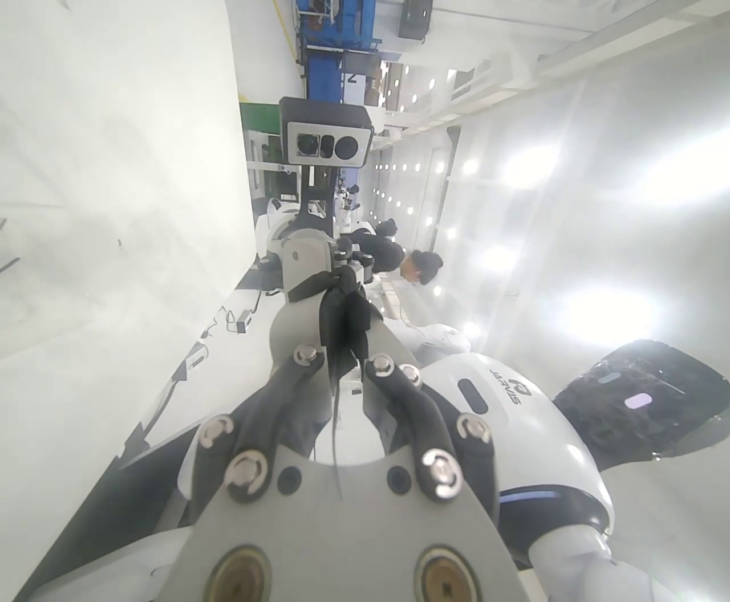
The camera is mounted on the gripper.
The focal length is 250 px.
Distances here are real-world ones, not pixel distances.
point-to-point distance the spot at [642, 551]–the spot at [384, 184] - 7570 millimetres
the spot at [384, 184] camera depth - 6964 millimetres
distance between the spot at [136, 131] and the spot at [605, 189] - 4964 millimetres
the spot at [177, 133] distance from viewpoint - 393 millimetres
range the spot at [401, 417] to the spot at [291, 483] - 35 millimetres
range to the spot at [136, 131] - 313 millimetres
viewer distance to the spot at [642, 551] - 2766 millimetres
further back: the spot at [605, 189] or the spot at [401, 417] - the spot at [605, 189]
